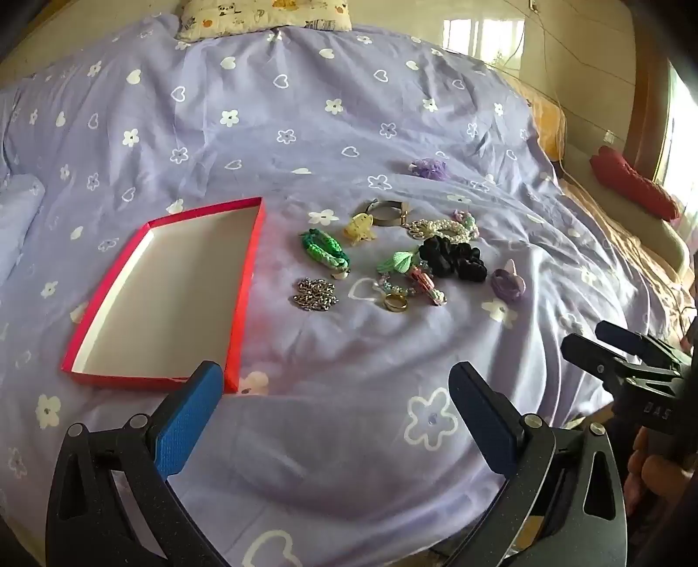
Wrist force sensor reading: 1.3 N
Q: What's the spatial distance between the spot at pixel [297, 421] and the purple duvet near [349, 109]?
A: 64.1 centimeters
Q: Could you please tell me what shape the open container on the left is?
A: It is a shallow rectangle.
Q: Which has the larger distance to the camera, the spot at pixel [250, 111] or the spot at pixel [182, 437]?
A: The spot at pixel [250, 111]
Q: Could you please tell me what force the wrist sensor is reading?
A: It reads 1.3 N.
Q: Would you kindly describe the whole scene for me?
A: A light purple cloth with a flower and heart pattern is spread out, with a shallow open box and a loose group of small accessories, such as hair ties and bracelet-like items, lying on it. Dark gripper jaws show along the bottom of the view, and another gripper held by a hand is at the right. A patterned pillow sits at the back, and bright light comes in from the right.
Q: how far away is the purple duvet near [349, 109] from the camera in this shot
A: 53.9 centimeters
Q: Camera-wise, the spot at pixel [490, 350] or the spot at pixel [456, 492], which is closer?
A: The spot at pixel [456, 492]
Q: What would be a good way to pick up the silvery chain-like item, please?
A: Gather it gently into a small bunch and grip it from above so that loose links don't slip out or snag on the cloth.
